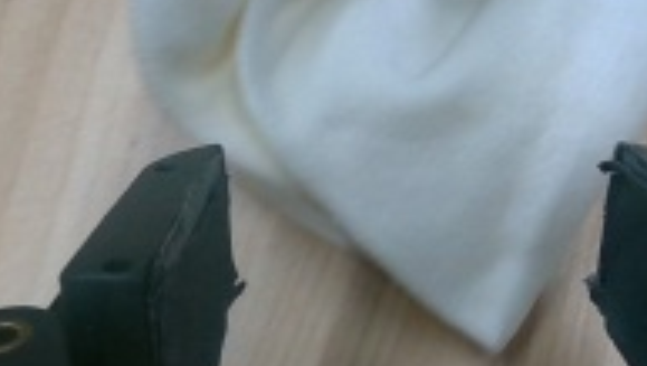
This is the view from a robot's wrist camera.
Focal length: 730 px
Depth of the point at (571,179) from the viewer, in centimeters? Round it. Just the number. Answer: 10
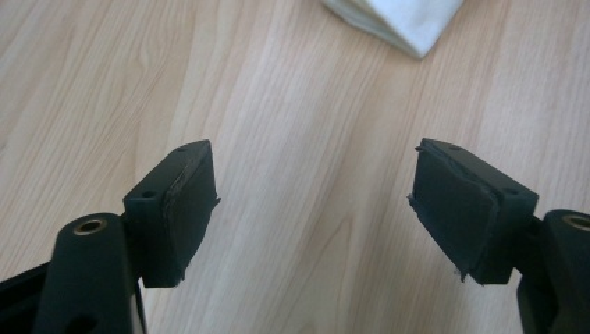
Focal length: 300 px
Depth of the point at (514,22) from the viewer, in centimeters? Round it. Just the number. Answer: 14
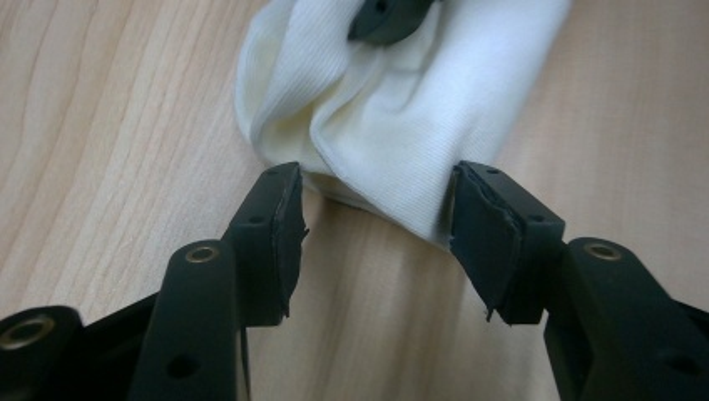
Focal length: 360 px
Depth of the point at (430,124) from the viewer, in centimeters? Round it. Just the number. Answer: 9
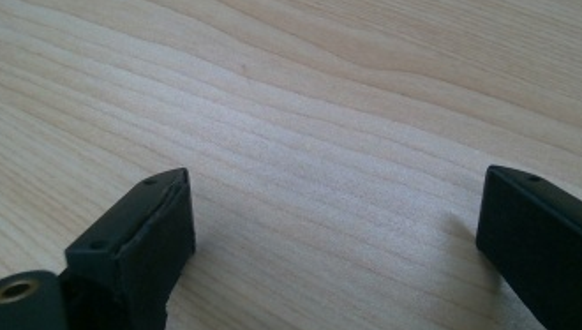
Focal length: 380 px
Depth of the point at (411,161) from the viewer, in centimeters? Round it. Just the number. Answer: 12
